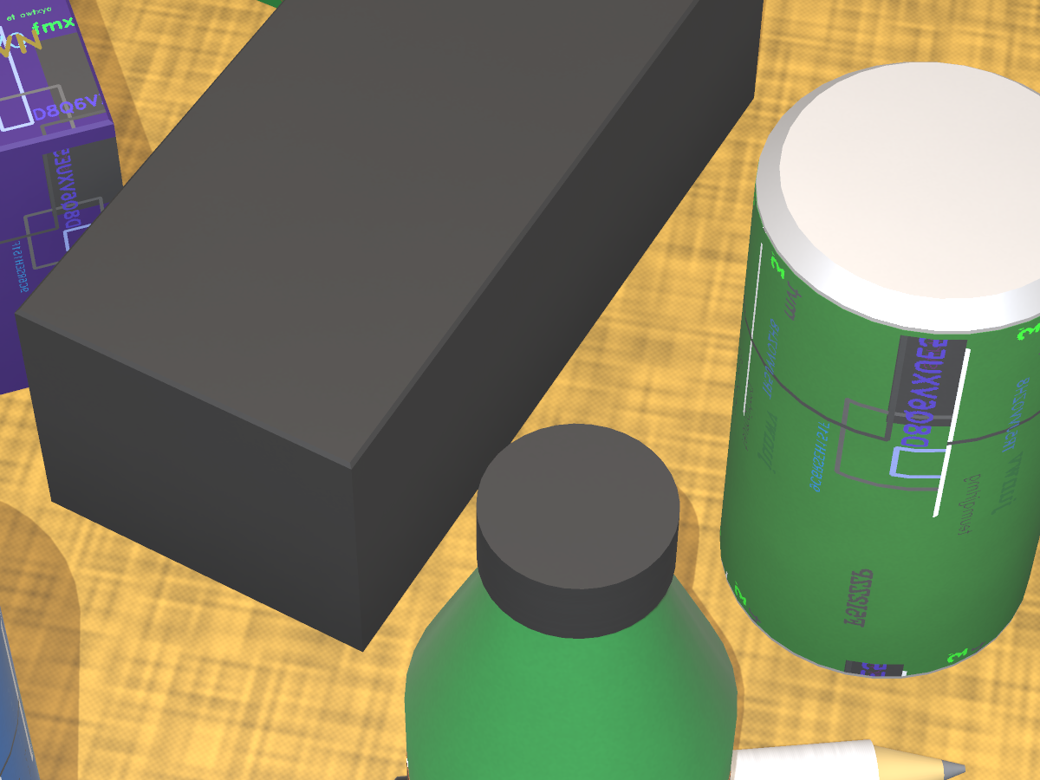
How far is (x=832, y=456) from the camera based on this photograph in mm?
573

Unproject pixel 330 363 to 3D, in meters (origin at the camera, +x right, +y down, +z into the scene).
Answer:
(-0.037, -0.005, 0.597)

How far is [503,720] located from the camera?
46.3cm

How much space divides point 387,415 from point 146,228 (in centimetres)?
6.9

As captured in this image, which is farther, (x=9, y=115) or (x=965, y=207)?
(x=9, y=115)

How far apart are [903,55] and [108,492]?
231mm

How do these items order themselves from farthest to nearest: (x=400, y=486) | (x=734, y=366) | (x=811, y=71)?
(x=811, y=71), (x=734, y=366), (x=400, y=486)

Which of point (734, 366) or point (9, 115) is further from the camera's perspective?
point (734, 366)

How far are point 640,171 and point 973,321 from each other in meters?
0.151

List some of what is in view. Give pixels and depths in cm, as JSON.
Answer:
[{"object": "can", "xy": [890, 372], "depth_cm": 54.7}]

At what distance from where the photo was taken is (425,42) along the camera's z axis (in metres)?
0.651

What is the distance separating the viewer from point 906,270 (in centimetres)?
53.9

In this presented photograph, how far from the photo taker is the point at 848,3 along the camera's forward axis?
2.468ft

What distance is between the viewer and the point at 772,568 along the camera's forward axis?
2.013 ft

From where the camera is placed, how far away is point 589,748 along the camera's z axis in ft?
1.515

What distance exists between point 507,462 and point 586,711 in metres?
0.040

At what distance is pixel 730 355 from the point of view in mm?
683

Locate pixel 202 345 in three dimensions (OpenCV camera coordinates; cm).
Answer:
(-6.3, -0.9, 60.0)
